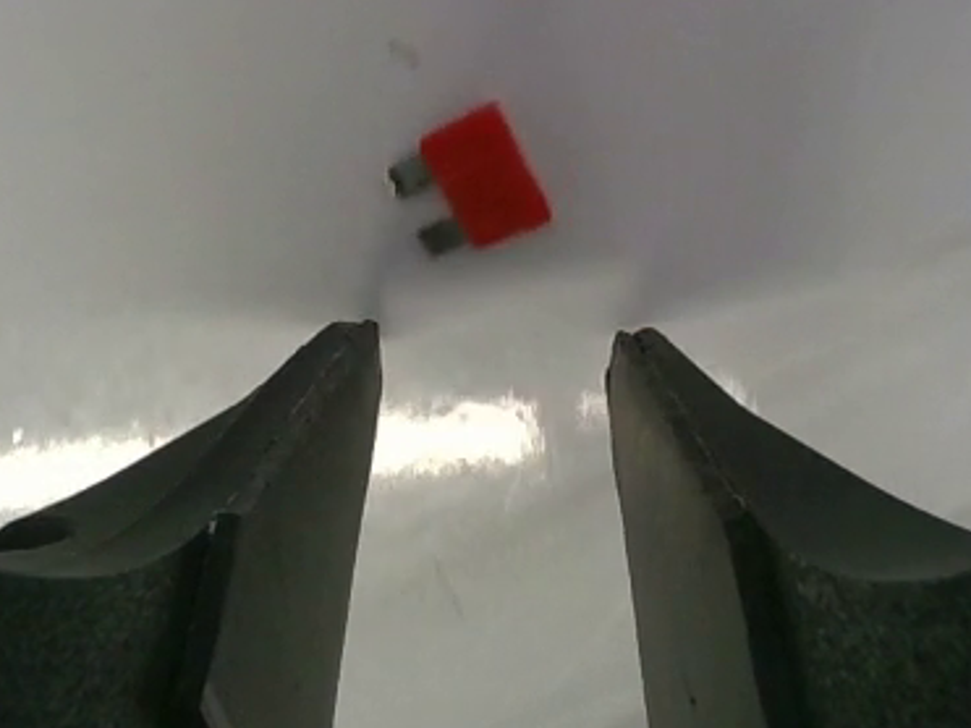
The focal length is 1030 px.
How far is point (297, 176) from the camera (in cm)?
14.5
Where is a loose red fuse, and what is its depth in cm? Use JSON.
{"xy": [475, 179], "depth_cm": 14.7}
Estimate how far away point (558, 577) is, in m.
0.175
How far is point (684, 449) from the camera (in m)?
0.096
